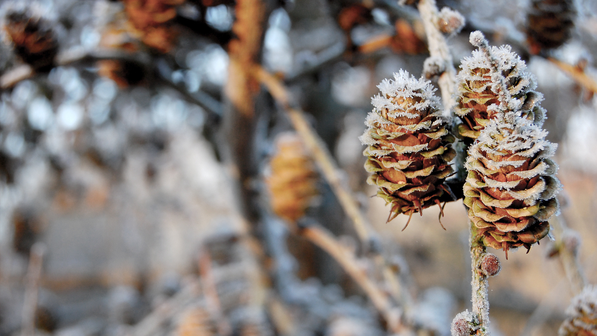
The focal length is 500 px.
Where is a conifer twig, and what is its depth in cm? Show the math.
Location: (338, 190)
Endpoints: (259, 67), (406, 311)
Size in pixels = √((406 − 259)² + (311 − 67)²) = 285 px
Actual size ≈ 9.4 cm
Distance from the camera = focal length × actual size / size in pixels = 500 × 9.4 / 285 = 16.5 cm
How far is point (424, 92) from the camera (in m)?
0.096
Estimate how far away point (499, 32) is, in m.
0.167
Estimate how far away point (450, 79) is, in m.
0.100
